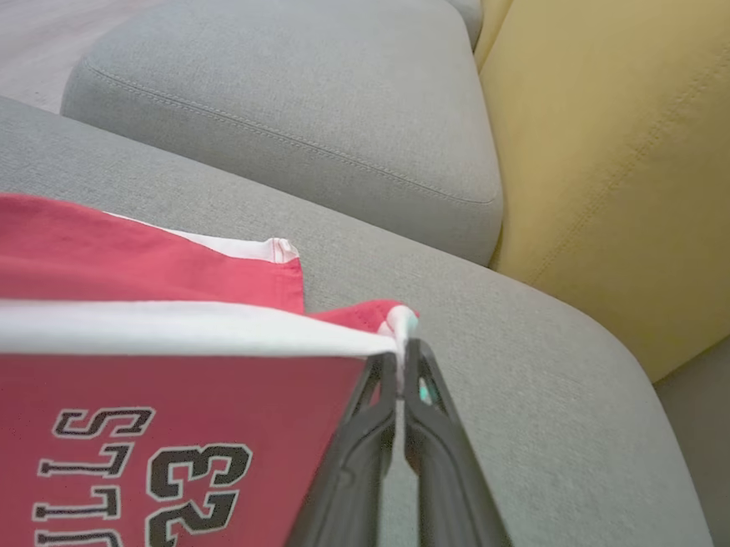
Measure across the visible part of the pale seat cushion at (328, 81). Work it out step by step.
Actual span ~ 54.5 cm
Edge pixels: (141, 15), (492, 140)
Span in the image = sqrt((492 - 141)**2 + (140 - 15)**2) = 373 px
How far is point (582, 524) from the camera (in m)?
0.245
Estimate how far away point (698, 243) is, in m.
0.449
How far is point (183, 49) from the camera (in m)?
0.502
